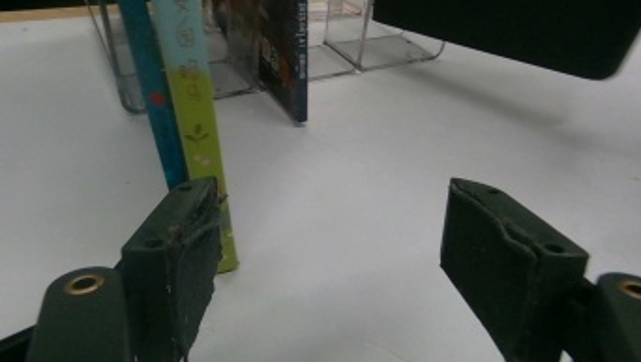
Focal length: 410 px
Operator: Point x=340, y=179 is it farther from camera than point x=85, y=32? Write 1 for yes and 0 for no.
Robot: 0
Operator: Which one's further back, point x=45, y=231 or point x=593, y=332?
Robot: point x=45, y=231
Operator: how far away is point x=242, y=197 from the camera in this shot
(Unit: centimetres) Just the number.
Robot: 18.6
